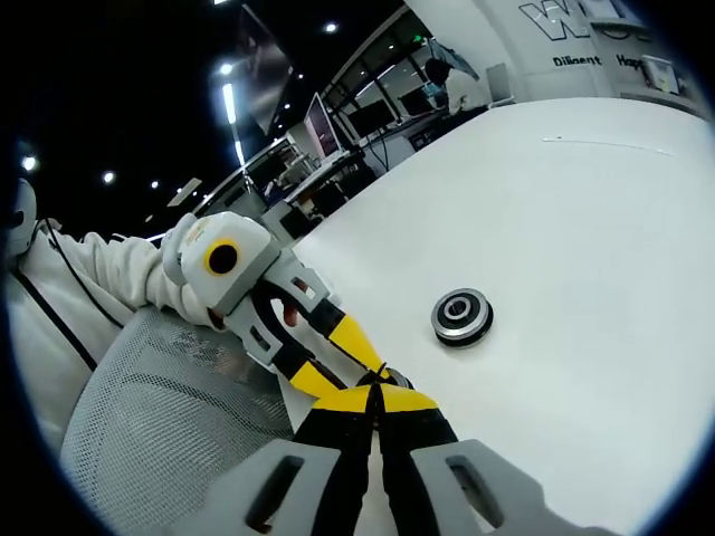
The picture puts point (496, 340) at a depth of 138mm.
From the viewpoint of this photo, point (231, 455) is 136mm away.
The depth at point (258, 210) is 3846mm.
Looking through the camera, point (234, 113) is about 2313mm away.
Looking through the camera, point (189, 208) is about 3773mm away.
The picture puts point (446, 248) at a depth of 245mm.
